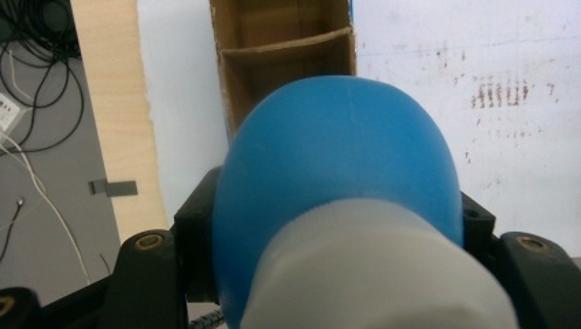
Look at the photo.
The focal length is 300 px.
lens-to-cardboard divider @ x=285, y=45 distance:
8.6 inches
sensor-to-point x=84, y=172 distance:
44.8 inches
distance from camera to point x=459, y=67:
14.7 inches
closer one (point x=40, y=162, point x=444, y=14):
point x=444, y=14
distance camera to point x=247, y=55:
9.4 inches
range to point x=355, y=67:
8.5 inches
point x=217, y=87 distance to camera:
15.7 inches
